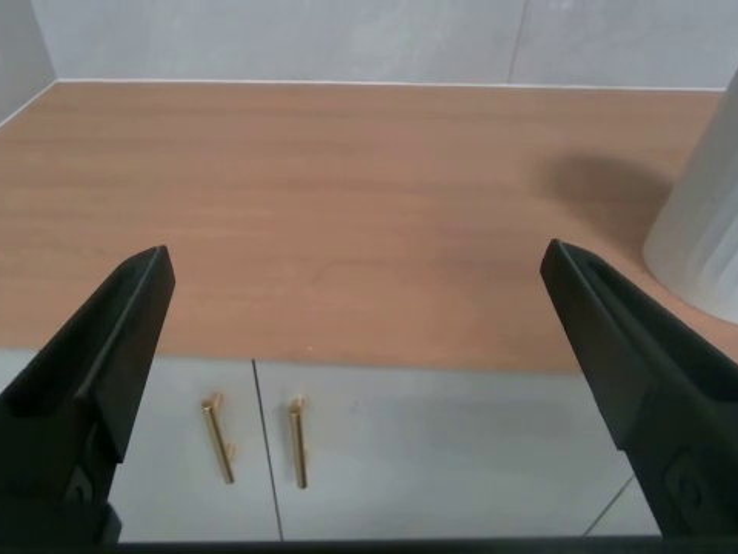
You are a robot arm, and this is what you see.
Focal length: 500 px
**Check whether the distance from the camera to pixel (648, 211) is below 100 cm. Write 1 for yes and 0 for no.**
1

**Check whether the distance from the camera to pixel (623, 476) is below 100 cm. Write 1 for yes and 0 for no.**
1

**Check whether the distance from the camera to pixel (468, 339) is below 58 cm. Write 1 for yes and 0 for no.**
1

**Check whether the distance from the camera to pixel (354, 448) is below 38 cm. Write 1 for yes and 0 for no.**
0

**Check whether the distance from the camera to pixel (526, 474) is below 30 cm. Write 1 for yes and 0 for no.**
0

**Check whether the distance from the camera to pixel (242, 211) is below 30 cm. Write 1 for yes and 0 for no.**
0

